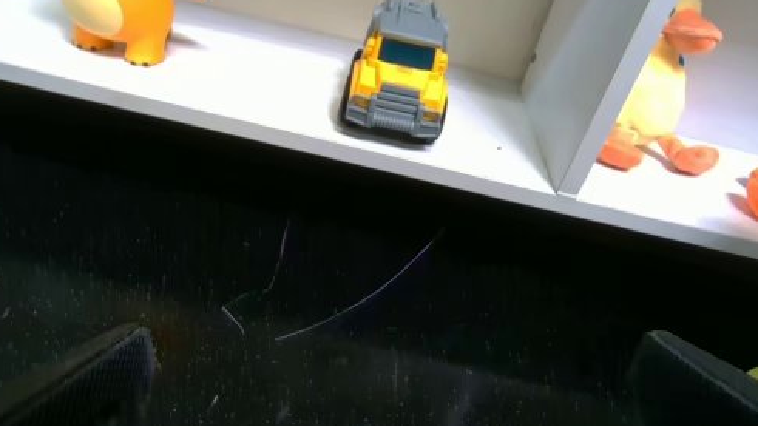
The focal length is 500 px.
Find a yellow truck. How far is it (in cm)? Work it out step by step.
Position in the image: (395, 94)
Edges: (355, 56), (444, 75)
Size in the image = sqrt((444 - 355)**2 + (75 - 56)**2) = 91 px
Physical size ~ 5.5 cm
Distance from the camera = focal length * physical size / size in the image = 500 * 5.5 / 91 = 30.2 cm
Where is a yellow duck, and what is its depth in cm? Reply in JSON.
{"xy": [653, 108], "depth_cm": 34.5}
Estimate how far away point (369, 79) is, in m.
0.29
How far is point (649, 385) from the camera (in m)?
0.09
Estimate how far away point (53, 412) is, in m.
0.07
